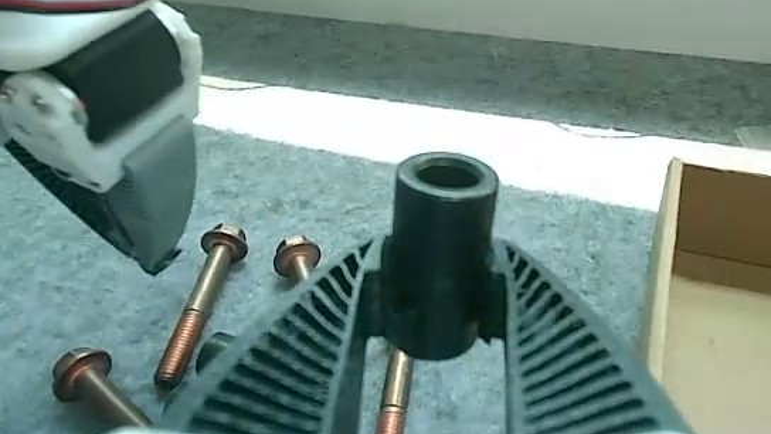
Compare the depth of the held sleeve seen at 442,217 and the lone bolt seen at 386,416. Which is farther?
lone bolt
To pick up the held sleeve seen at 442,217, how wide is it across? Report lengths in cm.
1.9
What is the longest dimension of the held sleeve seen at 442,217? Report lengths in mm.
39
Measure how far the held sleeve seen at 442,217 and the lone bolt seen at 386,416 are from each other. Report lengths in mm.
142
